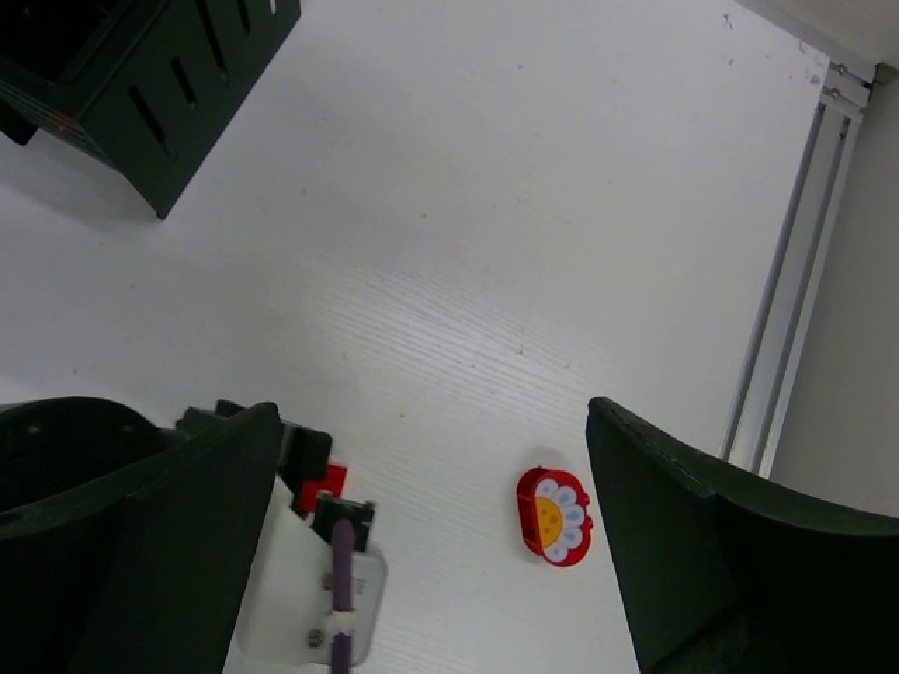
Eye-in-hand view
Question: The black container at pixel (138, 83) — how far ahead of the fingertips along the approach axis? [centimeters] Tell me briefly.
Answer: About 19.4 cm.

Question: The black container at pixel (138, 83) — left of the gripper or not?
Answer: Yes.

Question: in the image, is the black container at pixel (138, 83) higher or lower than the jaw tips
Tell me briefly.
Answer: The black container at pixel (138, 83) is higher in the image.

